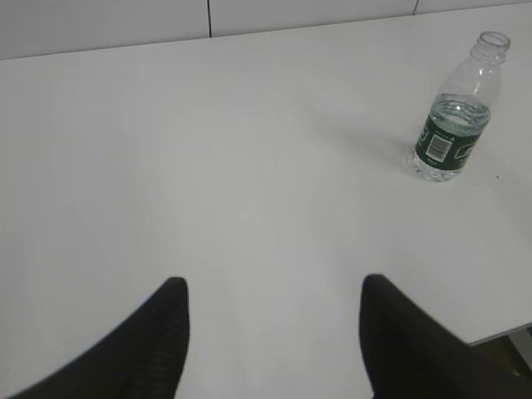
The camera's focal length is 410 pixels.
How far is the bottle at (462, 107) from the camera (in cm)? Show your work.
Real span ≈ 16.5 cm
Edge pixels: (427, 179), (500, 33)
Apparent span = √((500 − 427)² + (179 − 33)²) = 163 px
Distance = focal length × real span ÷ apparent span = 410 × 16.5 ÷ 163 = 41.5 cm
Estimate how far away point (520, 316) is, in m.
0.37
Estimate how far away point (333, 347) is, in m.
0.35
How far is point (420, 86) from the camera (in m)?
0.61
